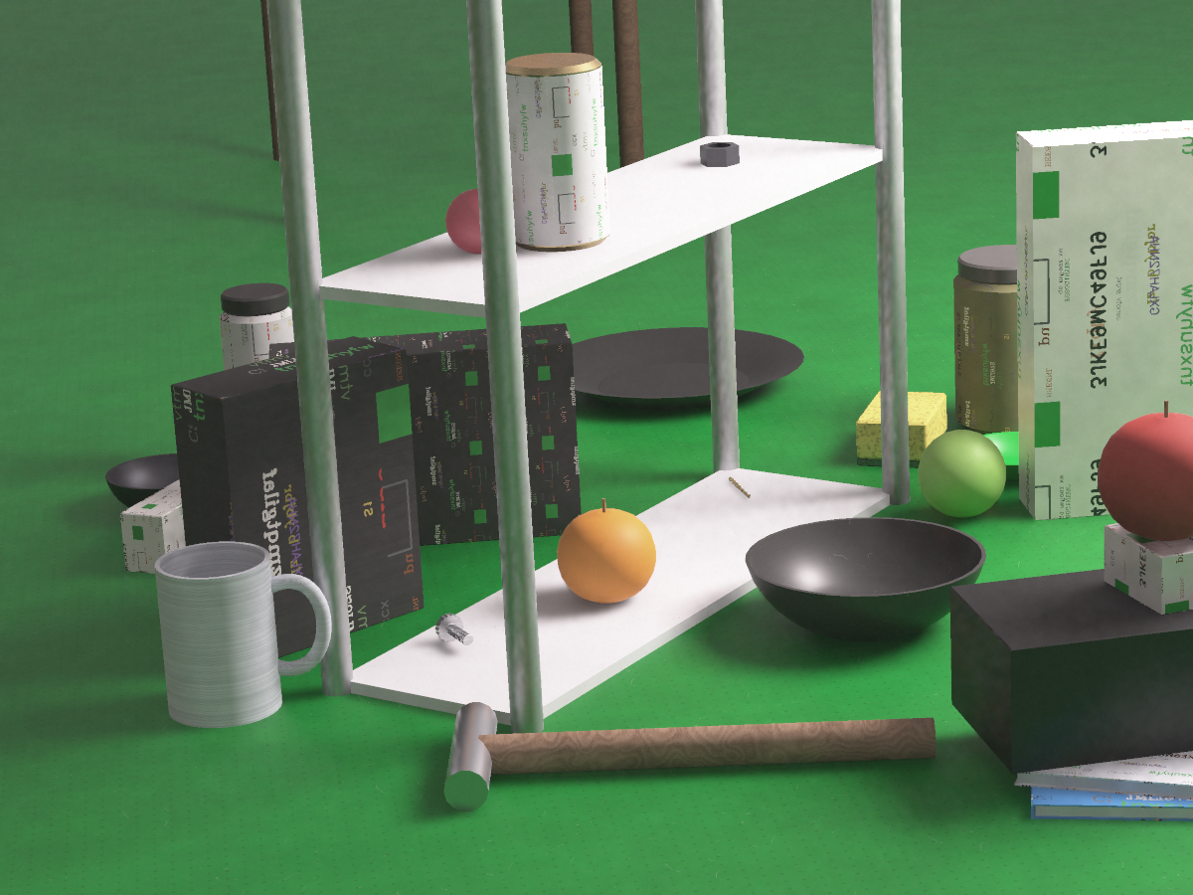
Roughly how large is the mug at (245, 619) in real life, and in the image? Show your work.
Physical size ≈ 12.1 cm
Opposite edges: (238, 542), (255, 721)
Size in pixels = √((255 − 238)² + (721 − 542)²) = 180 px
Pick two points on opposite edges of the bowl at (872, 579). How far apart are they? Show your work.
Physical size ≈ 15.0 cm
Opposite edges: (753, 579), (976, 579)
Size in pixels = 976 − 753 = 223 px
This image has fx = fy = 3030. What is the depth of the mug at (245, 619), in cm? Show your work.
Depth = focal length × physical size ÷ size in pixels = 3030 × 12.1 ÷ 180 = 203.7 cm
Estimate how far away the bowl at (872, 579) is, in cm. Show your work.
Depth = focal length × physical size ÷ size in pixels = 3030 × 15.0 ÷ 223 = 203.8 cm
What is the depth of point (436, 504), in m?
2.293
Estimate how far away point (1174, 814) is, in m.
1.759
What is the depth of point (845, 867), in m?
1.719
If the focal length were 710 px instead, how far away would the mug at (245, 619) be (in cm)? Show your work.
Depth = focal length × physical size ÷ size in pixels = 710 × 12.1 ÷ 180 = 47.7 cm
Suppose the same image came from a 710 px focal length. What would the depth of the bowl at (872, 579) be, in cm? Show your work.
Depth = focal length × physical size ÷ size in pixels = 710 × 15.0 ÷ 223 = 47.8 cm
